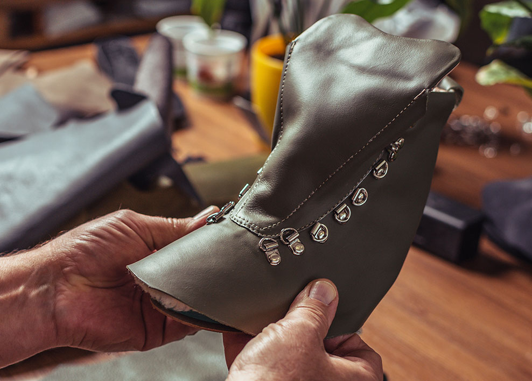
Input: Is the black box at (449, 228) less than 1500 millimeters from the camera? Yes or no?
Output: yes
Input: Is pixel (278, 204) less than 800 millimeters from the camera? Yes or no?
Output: yes
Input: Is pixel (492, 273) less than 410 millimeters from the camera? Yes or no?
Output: no
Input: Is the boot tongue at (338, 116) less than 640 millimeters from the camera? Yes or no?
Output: yes
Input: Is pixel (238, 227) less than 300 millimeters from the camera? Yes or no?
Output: no
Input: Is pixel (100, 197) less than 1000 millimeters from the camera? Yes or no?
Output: yes
